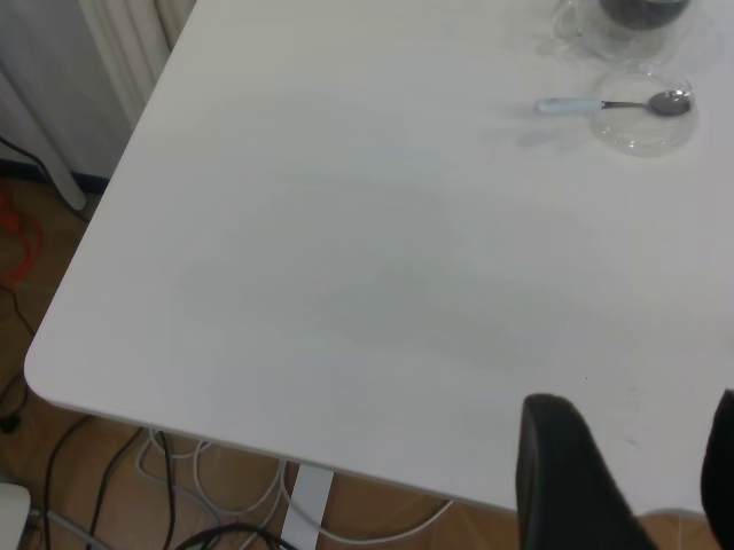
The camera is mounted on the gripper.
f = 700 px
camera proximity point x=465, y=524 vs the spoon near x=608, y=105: The spoon near x=608, y=105
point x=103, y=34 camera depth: 76 centimeters
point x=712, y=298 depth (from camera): 51 centimeters
